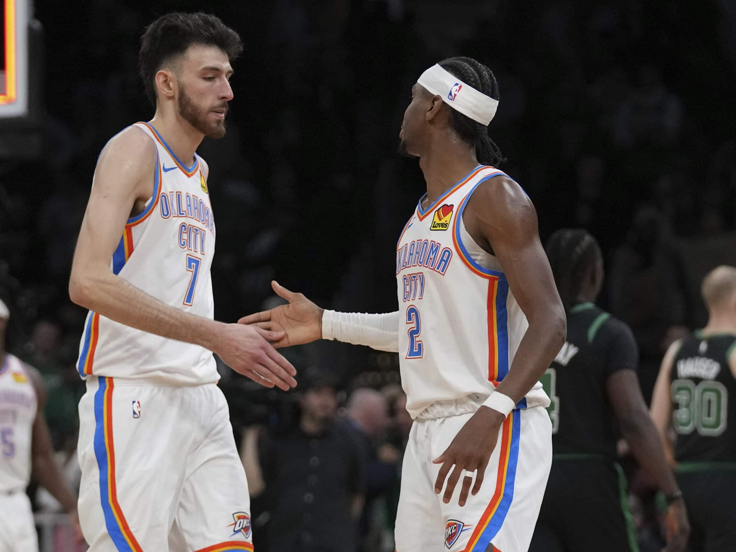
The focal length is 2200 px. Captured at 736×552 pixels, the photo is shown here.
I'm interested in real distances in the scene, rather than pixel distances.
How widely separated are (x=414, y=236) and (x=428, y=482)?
0.93 metres

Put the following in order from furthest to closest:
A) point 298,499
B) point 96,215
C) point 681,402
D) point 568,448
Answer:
point 298,499
point 681,402
point 568,448
point 96,215

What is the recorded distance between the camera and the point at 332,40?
2812 centimetres

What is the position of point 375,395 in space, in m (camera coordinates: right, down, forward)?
(0.07, 1.07, 19.61)

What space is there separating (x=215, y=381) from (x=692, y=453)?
20.0ft

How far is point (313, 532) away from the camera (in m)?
16.9

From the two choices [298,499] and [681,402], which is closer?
[681,402]

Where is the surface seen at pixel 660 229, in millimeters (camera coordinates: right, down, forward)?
(2995, -479, 22553)

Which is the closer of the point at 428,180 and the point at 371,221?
the point at 428,180

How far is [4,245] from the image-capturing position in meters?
25.3

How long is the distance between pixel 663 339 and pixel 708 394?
6.91 meters

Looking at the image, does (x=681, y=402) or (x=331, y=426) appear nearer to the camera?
(x=681, y=402)

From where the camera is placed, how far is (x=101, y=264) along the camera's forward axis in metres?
7.69

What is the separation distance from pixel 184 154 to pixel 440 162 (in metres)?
1.11

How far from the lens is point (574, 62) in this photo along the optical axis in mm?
26190

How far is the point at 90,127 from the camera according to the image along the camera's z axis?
26570 mm

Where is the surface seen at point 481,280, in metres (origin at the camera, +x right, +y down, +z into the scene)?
(0.39, 0.02, 7.55)

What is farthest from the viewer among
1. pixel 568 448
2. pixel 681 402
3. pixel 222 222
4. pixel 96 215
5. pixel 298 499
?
pixel 222 222

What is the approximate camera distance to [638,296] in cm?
2119

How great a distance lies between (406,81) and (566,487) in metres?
16.1

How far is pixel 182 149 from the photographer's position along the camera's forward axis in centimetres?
859

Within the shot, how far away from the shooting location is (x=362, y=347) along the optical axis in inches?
964

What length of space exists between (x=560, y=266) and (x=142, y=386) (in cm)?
347
